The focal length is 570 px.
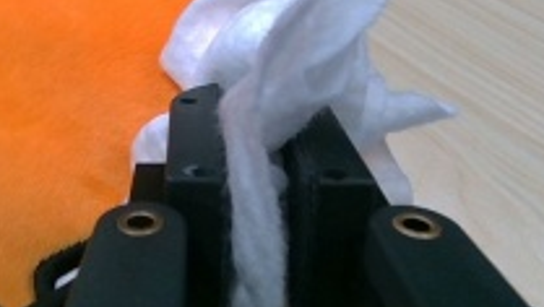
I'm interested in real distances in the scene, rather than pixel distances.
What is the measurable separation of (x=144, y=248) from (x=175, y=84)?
5.7cm

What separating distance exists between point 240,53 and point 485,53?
0.713 feet

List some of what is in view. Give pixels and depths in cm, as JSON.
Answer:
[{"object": "white wipe", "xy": [300, 40], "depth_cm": 8.4}]

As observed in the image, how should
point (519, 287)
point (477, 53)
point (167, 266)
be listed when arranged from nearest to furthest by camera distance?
point (167, 266)
point (519, 287)
point (477, 53)

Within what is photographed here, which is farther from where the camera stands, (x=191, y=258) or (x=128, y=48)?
(x=128, y=48)

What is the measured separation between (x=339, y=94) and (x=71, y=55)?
57 mm

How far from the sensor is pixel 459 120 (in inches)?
9.80

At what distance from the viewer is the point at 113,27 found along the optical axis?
0.12 meters

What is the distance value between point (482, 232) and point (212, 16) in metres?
0.14

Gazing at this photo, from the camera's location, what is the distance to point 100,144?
106mm

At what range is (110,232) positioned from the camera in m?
0.07

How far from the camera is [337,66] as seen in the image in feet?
0.29

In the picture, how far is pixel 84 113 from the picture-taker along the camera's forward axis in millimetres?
109

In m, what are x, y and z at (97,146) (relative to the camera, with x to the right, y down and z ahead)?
(-0.034, -0.001, 0.106)

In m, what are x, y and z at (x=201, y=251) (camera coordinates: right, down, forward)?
(-0.009, 0.013, 0.075)

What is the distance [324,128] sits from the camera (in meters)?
0.09

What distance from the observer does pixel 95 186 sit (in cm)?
10.3

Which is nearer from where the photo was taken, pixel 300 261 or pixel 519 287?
pixel 300 261
